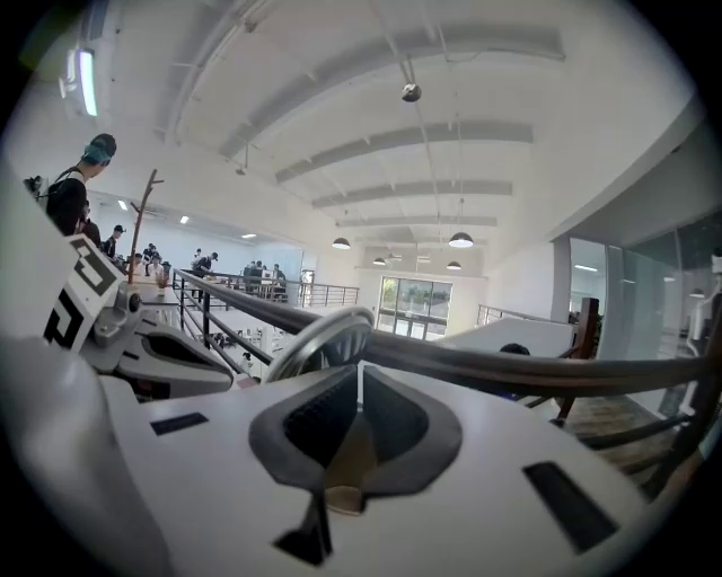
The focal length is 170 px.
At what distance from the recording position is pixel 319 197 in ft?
16.444

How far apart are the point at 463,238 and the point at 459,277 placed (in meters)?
2.785

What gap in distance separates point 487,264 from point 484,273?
0.340m

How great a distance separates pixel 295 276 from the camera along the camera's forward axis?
566.0cm

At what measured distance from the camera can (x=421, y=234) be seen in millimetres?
5810

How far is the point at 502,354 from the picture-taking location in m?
0.275

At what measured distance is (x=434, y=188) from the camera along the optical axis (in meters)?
2.800

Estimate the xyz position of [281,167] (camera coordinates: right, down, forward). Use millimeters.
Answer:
(-1967, -2917, 3472)

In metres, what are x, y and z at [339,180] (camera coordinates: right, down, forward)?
(-0.579, -2.723, 3.996)

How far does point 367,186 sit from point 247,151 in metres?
2.942

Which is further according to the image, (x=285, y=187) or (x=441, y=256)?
(x=441, y=256)

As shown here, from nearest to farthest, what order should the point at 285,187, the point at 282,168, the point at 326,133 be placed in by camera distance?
the point at 326,133 → the point at 282,168 → the point at 285,187

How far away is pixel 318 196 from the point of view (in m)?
4.941

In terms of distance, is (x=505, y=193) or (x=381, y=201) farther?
(x=381, y=201)

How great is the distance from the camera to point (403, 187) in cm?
390.5

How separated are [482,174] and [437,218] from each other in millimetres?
2191

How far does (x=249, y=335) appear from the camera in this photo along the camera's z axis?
13.834 feet

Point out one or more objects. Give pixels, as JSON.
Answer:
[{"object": "tea bag", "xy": [348, 456]}]
